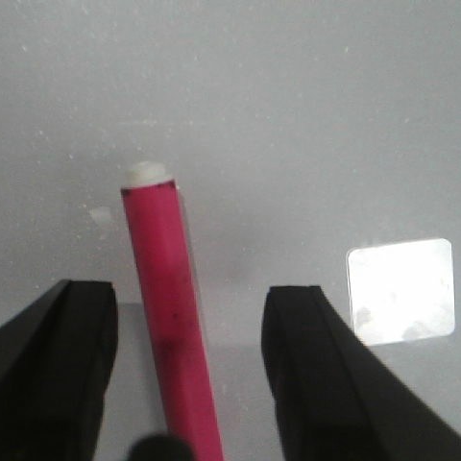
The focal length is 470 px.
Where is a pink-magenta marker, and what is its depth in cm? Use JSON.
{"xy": [150, 194], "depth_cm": 12.9}
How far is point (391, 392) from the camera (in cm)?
7.7
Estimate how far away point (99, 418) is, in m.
0.093
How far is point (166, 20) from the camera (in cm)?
13.9
